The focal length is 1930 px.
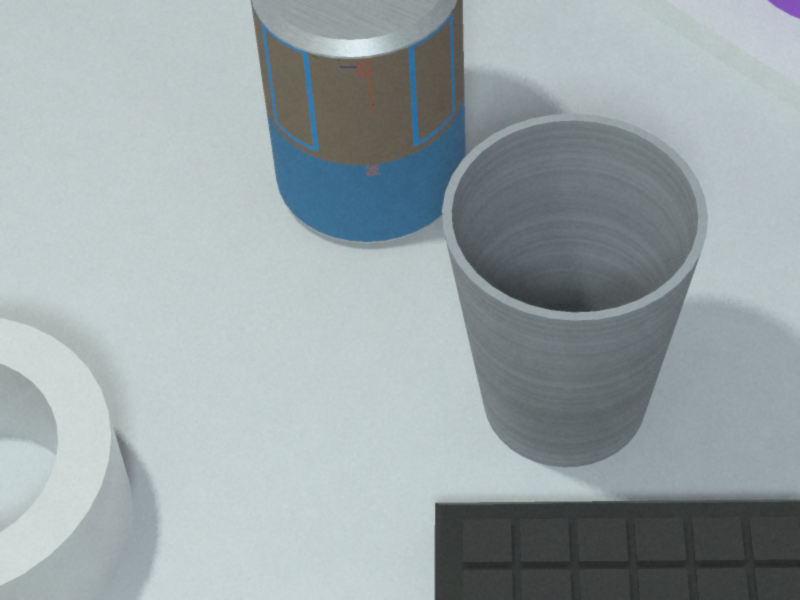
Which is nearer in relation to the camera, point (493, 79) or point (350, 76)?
point (350, 76)

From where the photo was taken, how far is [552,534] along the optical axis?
0.639 meters

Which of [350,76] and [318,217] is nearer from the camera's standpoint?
[350,76]

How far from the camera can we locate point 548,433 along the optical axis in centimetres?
65.2

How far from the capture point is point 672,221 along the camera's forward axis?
630 mm

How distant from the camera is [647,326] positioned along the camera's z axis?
1.961 ft

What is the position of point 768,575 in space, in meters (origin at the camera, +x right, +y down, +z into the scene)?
(0.120, 0.090, 0.627)

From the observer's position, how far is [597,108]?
2.532 feet

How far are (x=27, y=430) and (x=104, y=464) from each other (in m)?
0.069

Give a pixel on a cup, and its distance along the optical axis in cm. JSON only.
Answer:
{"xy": [571, 252], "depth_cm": 67.3}

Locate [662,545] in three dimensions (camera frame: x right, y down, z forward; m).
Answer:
(0.086, 0.081, 0.635)

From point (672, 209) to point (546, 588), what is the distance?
0.130m

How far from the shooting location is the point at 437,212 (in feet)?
2.403

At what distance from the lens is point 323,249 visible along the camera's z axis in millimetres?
735

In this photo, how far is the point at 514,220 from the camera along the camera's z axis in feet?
2.149

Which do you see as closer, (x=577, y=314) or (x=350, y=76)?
(x=577, y=314)

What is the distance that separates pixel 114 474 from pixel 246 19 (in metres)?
0.248
